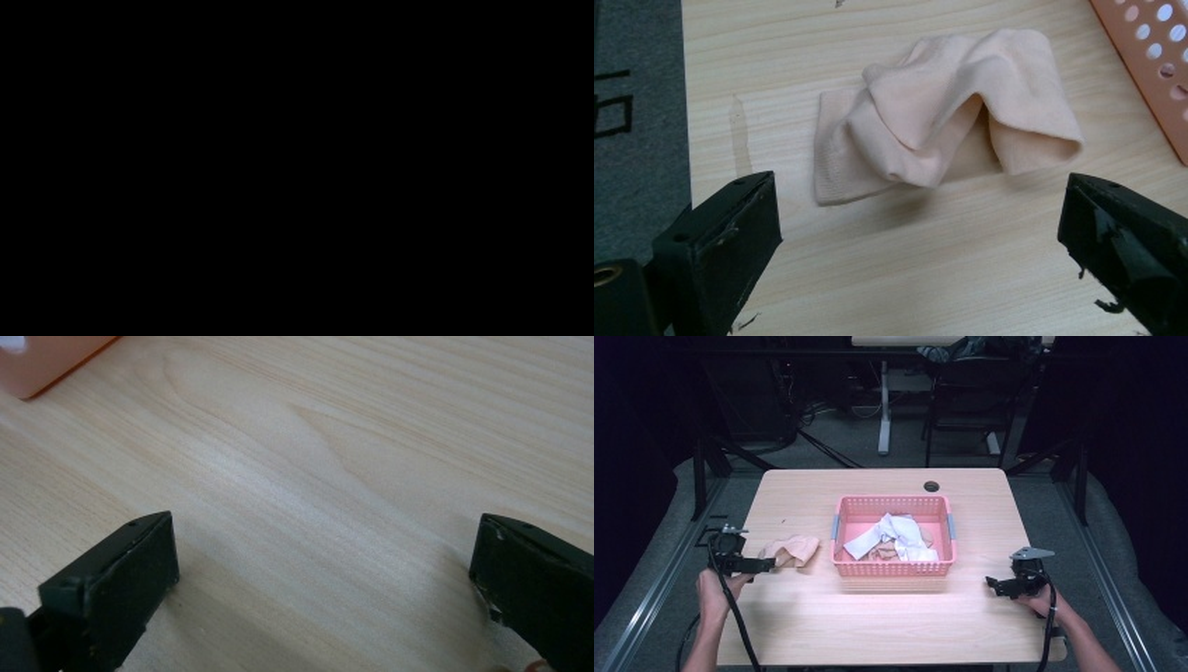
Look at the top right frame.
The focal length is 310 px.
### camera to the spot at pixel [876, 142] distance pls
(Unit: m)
about 0.17m

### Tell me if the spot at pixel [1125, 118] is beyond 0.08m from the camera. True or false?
true

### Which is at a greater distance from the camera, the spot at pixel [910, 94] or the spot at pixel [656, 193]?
the spot at pixel [656, 193]

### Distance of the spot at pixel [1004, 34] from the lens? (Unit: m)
about 0.19m

